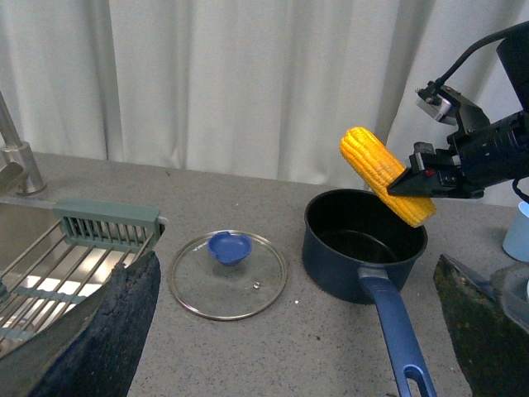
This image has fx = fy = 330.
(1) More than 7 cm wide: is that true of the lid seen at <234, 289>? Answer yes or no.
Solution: Yes
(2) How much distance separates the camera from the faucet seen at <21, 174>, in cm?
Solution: About 57.7 cm
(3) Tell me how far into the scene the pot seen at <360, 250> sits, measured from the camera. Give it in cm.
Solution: About 53.2 cm
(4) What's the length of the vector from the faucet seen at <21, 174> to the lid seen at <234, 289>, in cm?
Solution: About 44.2 cm
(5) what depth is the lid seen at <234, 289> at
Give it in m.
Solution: About 0.454 m
